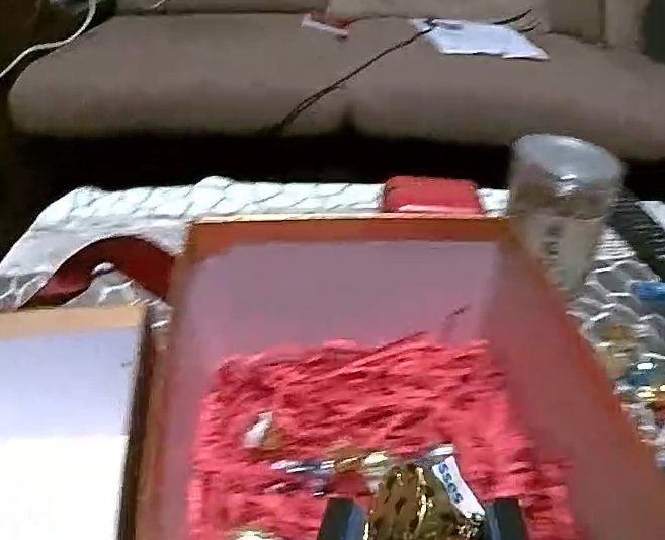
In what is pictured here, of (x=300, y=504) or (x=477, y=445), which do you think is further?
(x=477, y=445)

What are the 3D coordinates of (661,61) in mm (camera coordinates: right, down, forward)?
(799, -557, 1366)

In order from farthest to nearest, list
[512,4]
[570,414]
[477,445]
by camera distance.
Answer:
[512,4]
[477,445]
[570,414]

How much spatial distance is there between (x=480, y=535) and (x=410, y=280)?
7.86 inches

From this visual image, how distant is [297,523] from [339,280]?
12.3cm

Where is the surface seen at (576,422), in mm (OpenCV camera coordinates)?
(93, 57, 221)

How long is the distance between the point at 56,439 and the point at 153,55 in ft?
3.000

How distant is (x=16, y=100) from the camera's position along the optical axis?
1001 mm

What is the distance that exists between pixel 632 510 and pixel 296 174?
3.171 ft

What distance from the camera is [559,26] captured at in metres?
1.435

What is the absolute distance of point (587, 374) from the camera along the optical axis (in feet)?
0.707

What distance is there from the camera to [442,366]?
308mm

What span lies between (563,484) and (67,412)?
25.8 centimetres

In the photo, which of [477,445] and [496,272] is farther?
[496,272]

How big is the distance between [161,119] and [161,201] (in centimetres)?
49.6

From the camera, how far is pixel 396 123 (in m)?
1.019

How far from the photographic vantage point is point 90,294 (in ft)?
1.517

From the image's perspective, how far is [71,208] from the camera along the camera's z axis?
22.64 inches

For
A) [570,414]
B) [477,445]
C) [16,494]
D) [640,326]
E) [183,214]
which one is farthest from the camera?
[183,214]

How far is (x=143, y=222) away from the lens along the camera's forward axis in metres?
0.551

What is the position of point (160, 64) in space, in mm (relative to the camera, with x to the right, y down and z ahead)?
(-309, -366, 1042)

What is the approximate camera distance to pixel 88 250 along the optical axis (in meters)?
0.465
